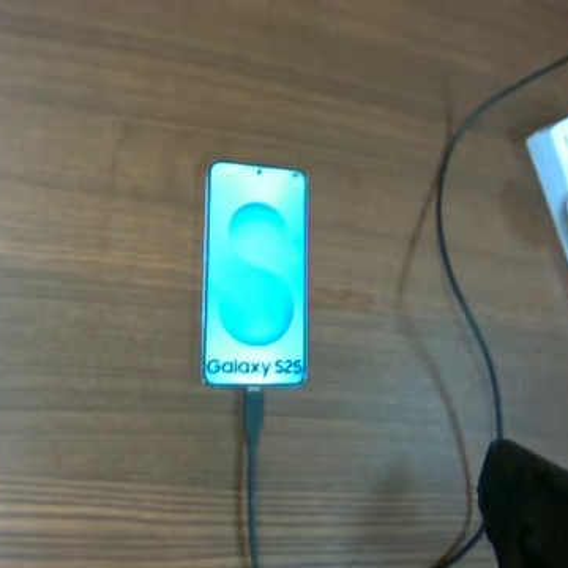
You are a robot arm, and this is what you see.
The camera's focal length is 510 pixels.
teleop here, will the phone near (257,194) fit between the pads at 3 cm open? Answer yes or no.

No.

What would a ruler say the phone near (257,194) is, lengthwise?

14.4 cm.

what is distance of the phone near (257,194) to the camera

34.1 cm.

